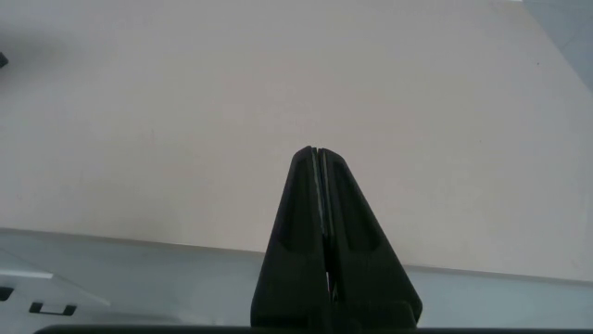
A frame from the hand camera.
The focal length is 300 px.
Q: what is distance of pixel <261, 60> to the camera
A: About 46.6 centimetres.
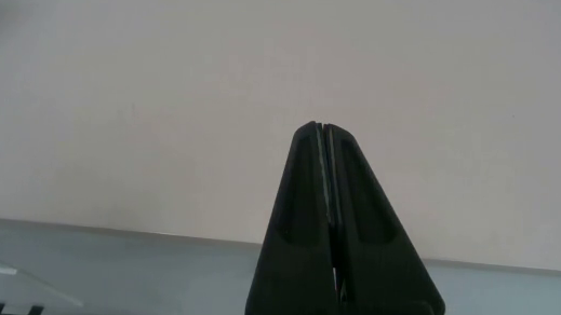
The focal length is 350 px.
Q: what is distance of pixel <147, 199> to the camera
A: About 33.2 centimetres.
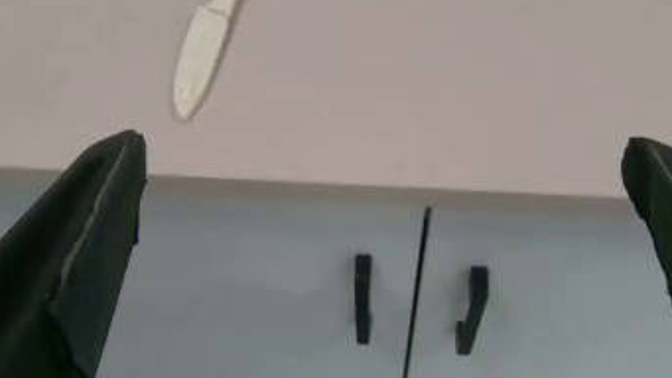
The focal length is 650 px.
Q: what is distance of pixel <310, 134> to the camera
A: About 41.7 centimetres.
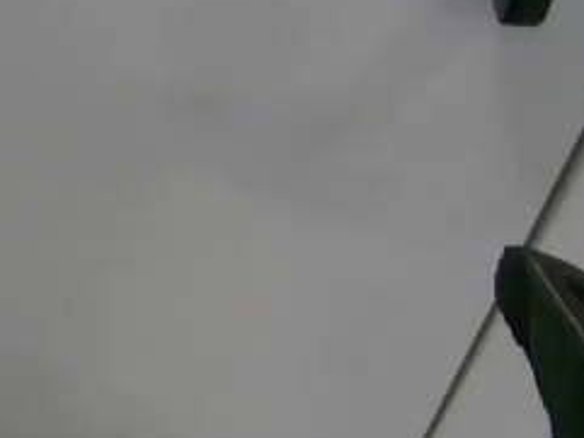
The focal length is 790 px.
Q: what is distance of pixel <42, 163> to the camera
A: About 31.6 centimetres.
